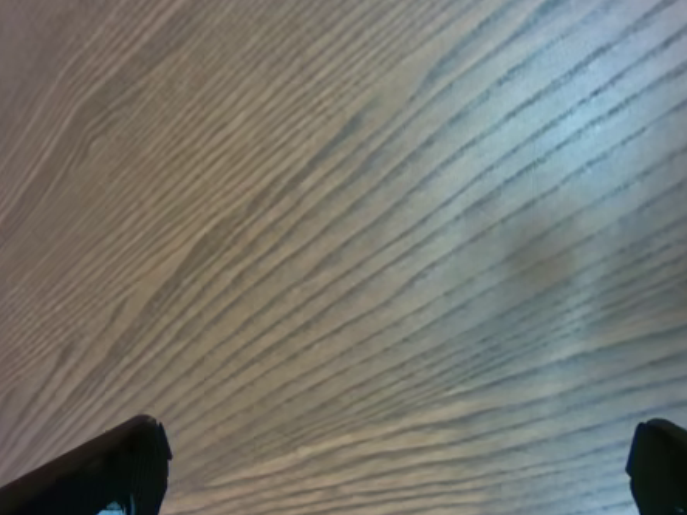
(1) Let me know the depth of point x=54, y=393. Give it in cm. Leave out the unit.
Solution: 37.5
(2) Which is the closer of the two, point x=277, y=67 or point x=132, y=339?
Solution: point x=277, y=67
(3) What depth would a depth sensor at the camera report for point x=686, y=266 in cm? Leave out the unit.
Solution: 15.4
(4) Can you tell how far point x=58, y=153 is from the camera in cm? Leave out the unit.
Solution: 31.6
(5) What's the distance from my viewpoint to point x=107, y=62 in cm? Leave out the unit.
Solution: 27.8
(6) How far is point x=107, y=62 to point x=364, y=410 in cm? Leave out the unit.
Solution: 22.4
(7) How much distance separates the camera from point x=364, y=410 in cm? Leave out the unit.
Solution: 23.5
